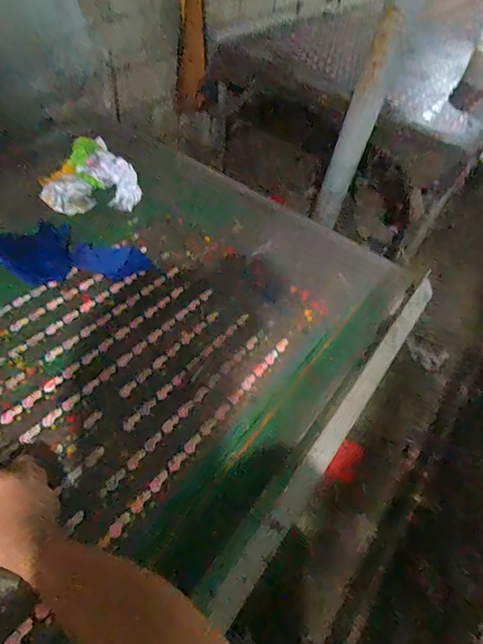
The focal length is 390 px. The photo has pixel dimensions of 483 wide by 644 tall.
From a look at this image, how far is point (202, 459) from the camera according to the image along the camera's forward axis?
2.041 feet

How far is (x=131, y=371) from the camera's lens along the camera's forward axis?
0.72 metres

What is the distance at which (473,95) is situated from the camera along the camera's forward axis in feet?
6.43

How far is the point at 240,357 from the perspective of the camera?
757 mm

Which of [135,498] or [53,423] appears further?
[53,423]

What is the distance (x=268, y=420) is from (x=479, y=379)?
1.90 m

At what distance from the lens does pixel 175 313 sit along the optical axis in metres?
0.82

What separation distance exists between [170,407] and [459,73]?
8.181 ft

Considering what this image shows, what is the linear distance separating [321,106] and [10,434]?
2246 millimetres

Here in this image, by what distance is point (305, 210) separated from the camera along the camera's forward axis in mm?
2508

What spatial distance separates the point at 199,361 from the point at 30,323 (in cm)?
34.5

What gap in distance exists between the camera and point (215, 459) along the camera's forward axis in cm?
62.3

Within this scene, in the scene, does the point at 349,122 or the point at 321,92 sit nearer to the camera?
the point at 349,122

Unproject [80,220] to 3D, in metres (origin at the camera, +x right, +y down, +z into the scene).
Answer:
(-0.412, -0.260, 0.987)

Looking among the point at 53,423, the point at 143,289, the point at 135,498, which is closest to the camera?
the point at 135,498

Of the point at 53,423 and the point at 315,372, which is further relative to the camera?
the point at 315,372

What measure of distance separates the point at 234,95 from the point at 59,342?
2014mm

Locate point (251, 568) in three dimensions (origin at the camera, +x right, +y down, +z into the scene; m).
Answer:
(0.014, 0.339, 0.531)

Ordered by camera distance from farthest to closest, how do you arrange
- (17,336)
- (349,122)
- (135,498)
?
(349,122)
(17,336)
(135,498)

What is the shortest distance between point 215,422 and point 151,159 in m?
0.90

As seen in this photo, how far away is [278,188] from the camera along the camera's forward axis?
8.125 ft

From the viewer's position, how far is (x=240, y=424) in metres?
0.66

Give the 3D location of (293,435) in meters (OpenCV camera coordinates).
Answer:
(0.093, 0.203, 0.687)
